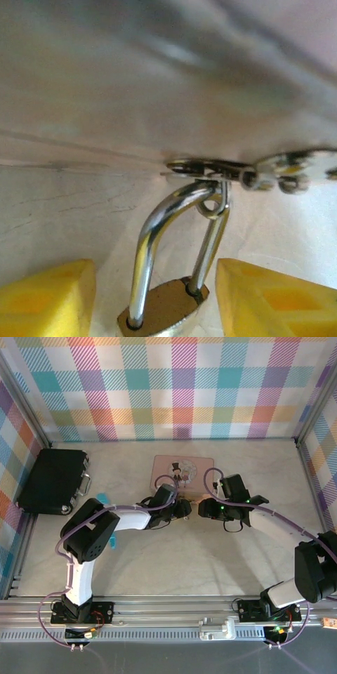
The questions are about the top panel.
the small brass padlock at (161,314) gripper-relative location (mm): 2 right / 5 down / 11 back
